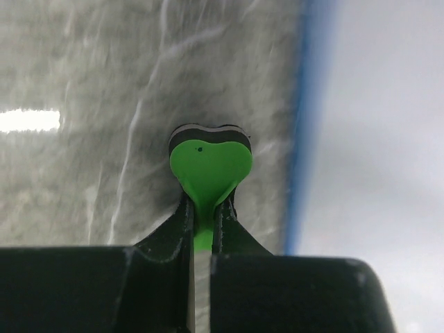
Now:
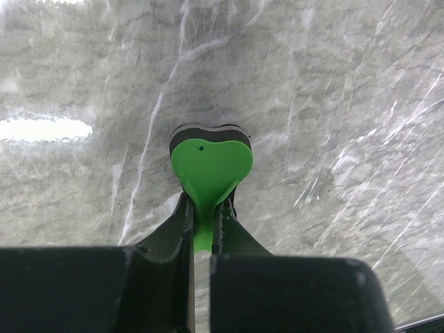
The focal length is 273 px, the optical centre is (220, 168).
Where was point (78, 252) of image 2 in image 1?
on the gripper
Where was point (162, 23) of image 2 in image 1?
[136, 11]
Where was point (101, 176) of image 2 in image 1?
[73, 201]
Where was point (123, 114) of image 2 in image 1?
[94, 127]
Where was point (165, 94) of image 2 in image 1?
[145, 101]
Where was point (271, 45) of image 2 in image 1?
[276, 36]
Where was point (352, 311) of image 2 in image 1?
on the gripper
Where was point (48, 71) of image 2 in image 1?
out of view
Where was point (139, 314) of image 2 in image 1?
on the gripper
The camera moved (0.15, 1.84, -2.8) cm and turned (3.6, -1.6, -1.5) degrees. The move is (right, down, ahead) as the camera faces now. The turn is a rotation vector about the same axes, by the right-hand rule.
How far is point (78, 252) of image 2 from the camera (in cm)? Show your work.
Match in image 1: it moves with the camera, so can't triangulate
Depth ≈ 3.3 cm
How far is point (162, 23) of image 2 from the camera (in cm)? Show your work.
Match in image 1: (136, 11)
Lens distortion: small
Corrected for the turn = (136, 11) rotated by (-3.6, 1.6, 1.5) degrees = (151, 32)
Disparity in x = 151 - 162 = -11 px
Pixels from centre = 151 - 220 = -69 px
Depth = (focal length * move right - pixels from centre * move ahead) / disparity = (273 * 0.15 - (-69) * (-2.8)) / (-11) = (40.95 - 193.2) / (-11) = -152.25 / (-11) = 13.8 cm
